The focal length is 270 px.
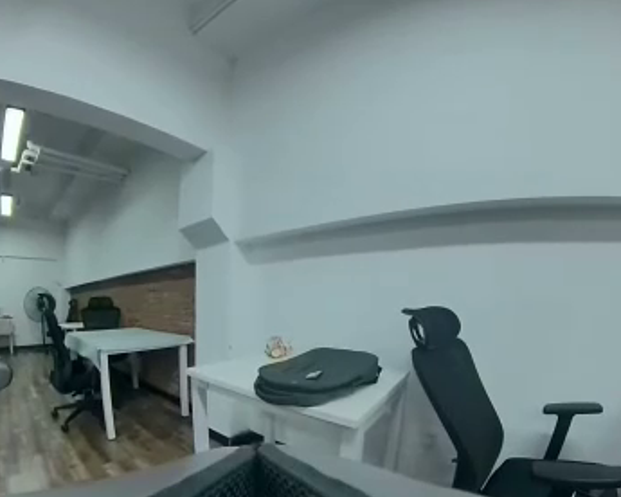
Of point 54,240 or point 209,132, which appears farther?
point 54,240

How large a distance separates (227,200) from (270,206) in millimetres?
348

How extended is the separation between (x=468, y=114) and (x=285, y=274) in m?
1.334

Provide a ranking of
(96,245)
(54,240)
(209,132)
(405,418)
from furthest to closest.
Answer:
1. (54,240)
2. (96,245)
3. (209,132)
4. (405,418)

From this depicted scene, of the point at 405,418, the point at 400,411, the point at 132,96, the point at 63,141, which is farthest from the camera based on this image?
the point at 63,141

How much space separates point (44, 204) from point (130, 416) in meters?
5.047

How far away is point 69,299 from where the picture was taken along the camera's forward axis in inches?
171.32

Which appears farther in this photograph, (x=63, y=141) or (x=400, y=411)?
(x=63, y=141)

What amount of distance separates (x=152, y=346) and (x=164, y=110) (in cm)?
168.1

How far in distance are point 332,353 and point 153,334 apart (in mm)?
2005

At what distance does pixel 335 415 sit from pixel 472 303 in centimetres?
92.1

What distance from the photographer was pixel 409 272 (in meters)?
1.385

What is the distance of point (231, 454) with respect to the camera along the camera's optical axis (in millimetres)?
82

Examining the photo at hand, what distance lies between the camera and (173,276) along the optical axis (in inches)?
94.86

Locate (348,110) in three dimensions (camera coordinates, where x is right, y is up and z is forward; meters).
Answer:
(0.223, 0.776, 1.532)

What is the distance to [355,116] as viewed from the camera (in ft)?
4.936

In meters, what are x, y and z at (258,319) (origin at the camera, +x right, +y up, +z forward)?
(-0.355, -0.485, 1.797)

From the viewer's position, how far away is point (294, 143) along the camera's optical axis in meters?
1.686

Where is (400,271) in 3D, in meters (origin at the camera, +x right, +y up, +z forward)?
(0.466, -0.106, 1.408)

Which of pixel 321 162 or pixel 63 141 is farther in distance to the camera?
pixel 63 141

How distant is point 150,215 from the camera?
2.594 m

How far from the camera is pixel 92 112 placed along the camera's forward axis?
4.037ft

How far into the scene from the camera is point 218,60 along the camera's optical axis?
6.764 ft
